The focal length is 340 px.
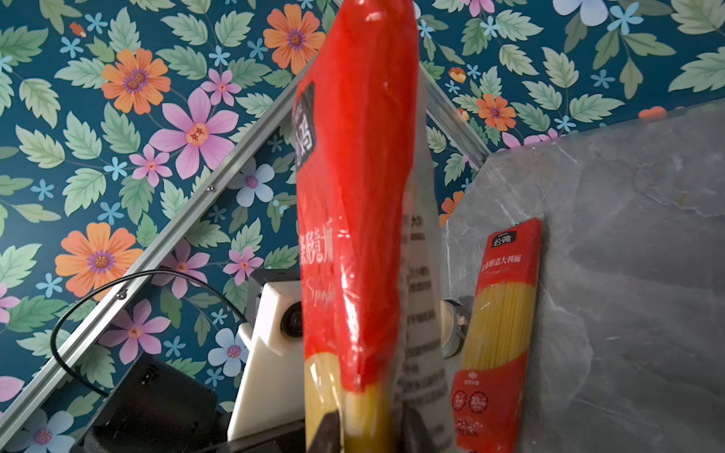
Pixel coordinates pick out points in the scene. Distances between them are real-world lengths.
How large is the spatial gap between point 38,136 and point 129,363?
0.368m

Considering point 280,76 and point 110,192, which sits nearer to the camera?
point 110,192

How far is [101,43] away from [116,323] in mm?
430

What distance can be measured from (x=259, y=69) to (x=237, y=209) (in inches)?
9.80

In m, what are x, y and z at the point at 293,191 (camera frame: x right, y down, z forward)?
(-0.134, -0.065, 0.673)

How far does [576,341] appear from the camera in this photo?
0.338 meters

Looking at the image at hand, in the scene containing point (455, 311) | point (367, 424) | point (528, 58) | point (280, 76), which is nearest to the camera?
point (367, 424)

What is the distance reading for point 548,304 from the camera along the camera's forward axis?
1.279 feet

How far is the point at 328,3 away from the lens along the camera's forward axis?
67.9 cm

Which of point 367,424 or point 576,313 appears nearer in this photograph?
point 367,424

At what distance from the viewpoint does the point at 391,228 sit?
0.259ft

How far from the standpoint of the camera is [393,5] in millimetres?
82

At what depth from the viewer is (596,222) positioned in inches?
16.21

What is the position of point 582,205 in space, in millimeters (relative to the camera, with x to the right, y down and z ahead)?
(293, -26, 447)

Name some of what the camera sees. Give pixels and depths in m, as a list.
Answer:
- loose pack (496,339): 0.378 m

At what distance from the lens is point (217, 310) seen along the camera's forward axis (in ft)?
2.069

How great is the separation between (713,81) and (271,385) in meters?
0.571

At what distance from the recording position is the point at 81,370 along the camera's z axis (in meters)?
0.557
